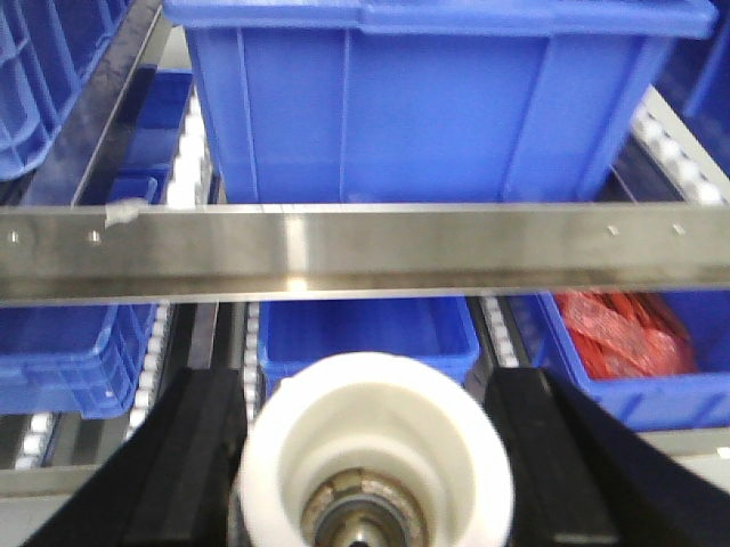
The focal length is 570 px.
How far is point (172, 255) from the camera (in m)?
0.440
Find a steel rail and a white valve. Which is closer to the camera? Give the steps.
Steel rail: at (365, 251), depth ≈ 45.8 cm
White valve: at (376, 456), depth ≈ 11.2 cm
Compare the depths: 11.2 < 45.8
Answer: white valve
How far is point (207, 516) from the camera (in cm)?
8.0
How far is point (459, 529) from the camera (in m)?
0.092
